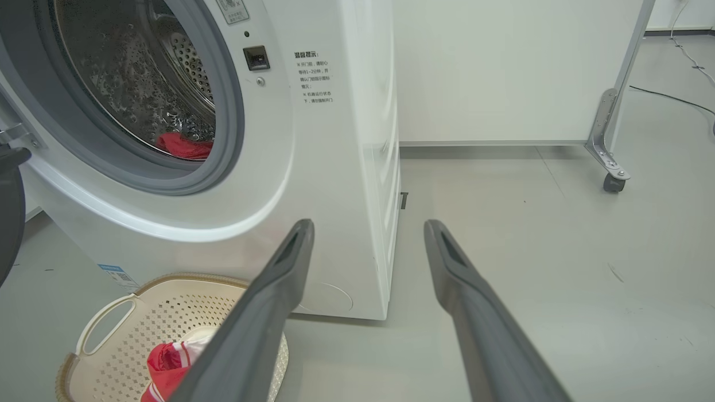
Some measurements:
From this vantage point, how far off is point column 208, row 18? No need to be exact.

Looks like 0.22 m.

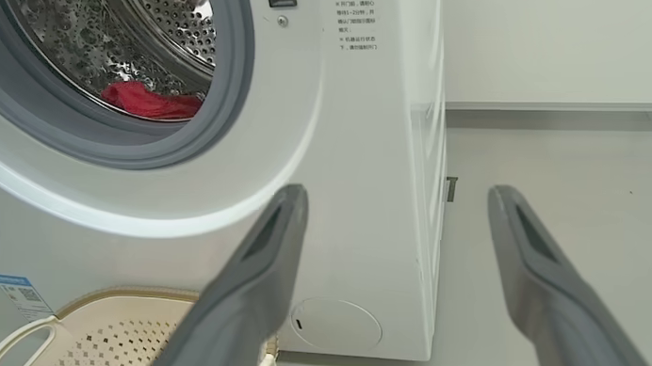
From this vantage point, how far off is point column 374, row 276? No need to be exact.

Looks like 0.41 m.

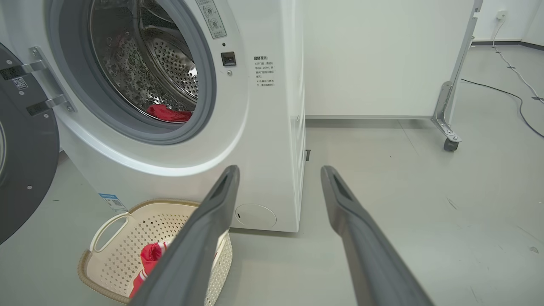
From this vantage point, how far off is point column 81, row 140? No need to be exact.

Looks like 0.40 m.

